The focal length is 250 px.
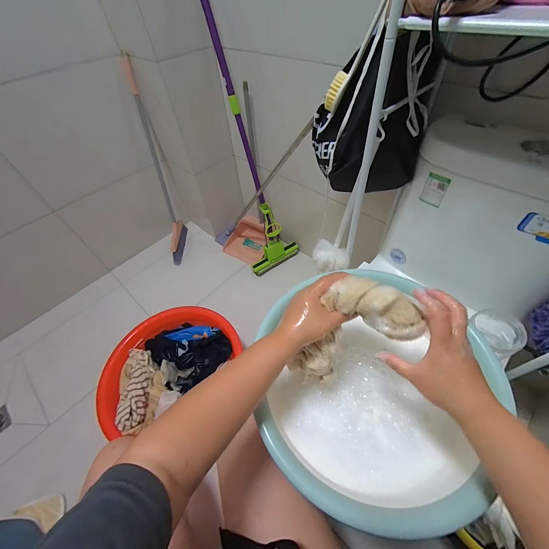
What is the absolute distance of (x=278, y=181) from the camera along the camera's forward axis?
4.085 ft

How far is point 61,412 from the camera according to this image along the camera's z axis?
1060mm

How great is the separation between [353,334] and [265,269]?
0.831 m

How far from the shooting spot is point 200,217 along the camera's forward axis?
143.1 centimetres

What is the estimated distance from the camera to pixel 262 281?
132.9 centimetres

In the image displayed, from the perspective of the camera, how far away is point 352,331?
1.632 feet

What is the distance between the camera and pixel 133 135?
1251 mm

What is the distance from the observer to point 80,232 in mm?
1419

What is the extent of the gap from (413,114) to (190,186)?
43.59 inches

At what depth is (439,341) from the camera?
11.45 inches

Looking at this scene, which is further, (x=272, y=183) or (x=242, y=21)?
(x=272, y=183)

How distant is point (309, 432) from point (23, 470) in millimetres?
1304

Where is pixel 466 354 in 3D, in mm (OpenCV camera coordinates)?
(216, 91, 283)

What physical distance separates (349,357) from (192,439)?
0.988 feet

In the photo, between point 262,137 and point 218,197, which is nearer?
point 262,137

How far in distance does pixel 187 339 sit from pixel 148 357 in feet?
0.486

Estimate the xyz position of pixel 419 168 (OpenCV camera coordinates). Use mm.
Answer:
(323, -237, 561)

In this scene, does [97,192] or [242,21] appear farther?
[97,192]

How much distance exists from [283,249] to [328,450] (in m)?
0.967

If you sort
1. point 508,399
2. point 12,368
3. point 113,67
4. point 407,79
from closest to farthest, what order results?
point 508,399 → point 407,79 → point 113,67 → point 12,368

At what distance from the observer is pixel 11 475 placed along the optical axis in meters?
0.974

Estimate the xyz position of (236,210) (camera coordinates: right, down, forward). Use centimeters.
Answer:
(-22.7, -38.1, 148.9)

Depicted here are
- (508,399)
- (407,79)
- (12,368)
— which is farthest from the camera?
(12,368)
